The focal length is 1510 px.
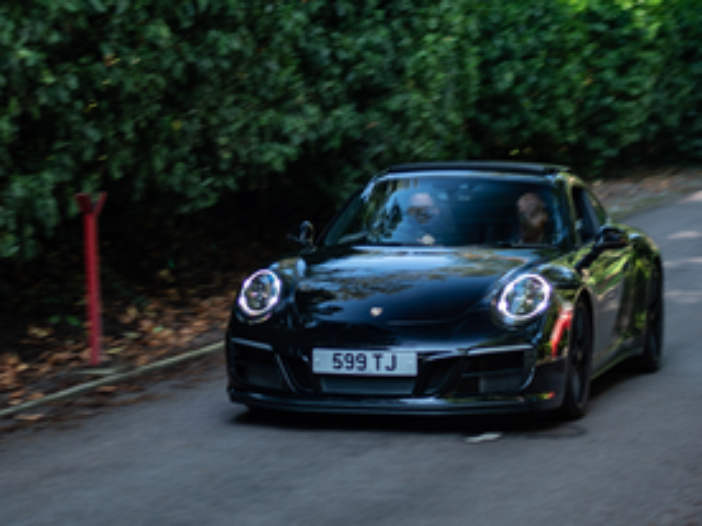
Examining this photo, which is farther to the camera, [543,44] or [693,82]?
[693,82]

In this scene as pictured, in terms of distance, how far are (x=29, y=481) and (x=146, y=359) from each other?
4.20m

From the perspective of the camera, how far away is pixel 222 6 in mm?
13829

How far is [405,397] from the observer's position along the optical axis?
8.81 m

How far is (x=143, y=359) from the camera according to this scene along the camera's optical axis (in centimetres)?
1228

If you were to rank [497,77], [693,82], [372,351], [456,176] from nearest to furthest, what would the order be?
[372,351] < [456,176] < [497,77] < [693,82]

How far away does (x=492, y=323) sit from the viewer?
879 cm

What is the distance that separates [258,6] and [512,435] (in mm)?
6803

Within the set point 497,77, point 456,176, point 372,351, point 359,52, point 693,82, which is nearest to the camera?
point 372,351

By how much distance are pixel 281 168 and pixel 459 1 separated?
5323 mm

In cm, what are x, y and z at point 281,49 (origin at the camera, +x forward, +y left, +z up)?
(1501, 69, 212)

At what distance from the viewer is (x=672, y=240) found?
67.0 feet

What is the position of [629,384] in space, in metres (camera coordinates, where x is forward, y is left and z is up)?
(10.92, -2.02, -0.88)

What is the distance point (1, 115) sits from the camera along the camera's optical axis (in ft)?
35.8

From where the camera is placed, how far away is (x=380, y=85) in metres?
17.5

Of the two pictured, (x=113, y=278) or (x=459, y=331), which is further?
(x=113, y=278)

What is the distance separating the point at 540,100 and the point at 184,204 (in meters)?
12.8

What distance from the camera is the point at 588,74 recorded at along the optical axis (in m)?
28.4

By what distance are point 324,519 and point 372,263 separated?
2.67 metres

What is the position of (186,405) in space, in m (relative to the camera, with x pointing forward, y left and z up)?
(10.24, 1.11, -0.97)

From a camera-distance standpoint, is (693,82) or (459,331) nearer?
(459,331)

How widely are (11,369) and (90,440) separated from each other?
2492 millimetres

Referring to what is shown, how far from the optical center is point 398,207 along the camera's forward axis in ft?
34.1
